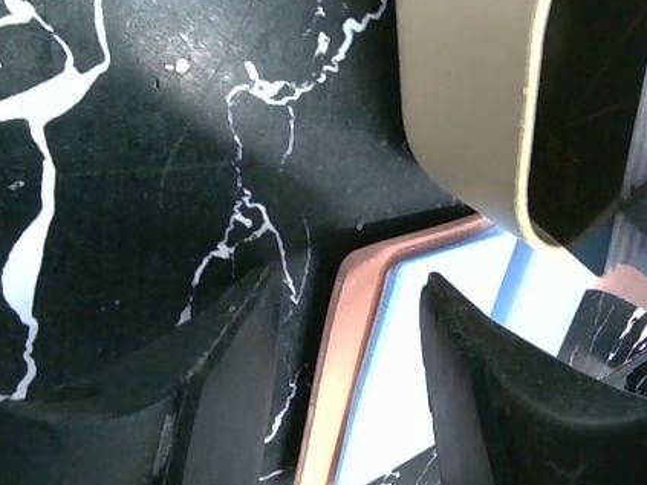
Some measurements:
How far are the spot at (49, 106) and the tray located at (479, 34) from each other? The spot at (49, 106) and the tray located at (479, 34) sit about 2.9 in from each other.
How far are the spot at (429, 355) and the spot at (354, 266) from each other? The spot at (429, 355) and the spot at (354, 266) sit about 1.6 in from each other.
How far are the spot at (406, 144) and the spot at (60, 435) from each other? The spot at (406, 144) and the spot at (60, 435) sit about 5.0 in from each other.
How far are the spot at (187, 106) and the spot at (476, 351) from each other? The spot at (187, 106) and the spot at (476, 351) sit about 2.7 in from each other.
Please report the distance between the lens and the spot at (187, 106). From the lens, the spot at (187, 106) is about 4.5 in away.
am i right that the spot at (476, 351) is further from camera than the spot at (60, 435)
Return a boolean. true
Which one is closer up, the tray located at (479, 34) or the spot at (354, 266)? Between the tray located at (479, 34) and the spot at (354, 266), the lens is nearest to the tray located at (479, 34).
